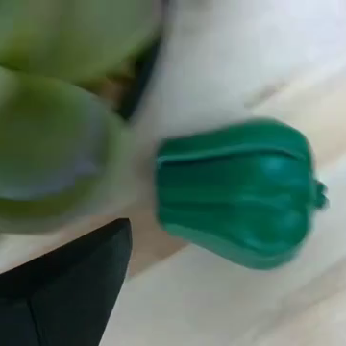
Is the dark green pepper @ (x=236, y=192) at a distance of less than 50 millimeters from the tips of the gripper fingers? yep
